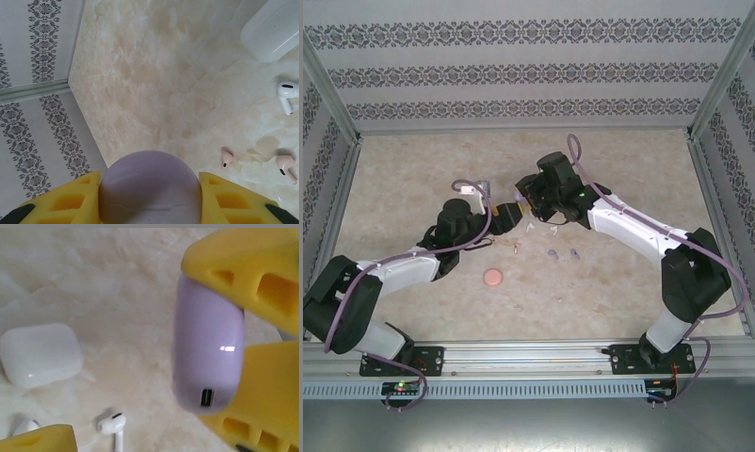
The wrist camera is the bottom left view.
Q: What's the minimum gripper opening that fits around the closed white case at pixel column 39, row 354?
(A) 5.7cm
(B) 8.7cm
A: (A)
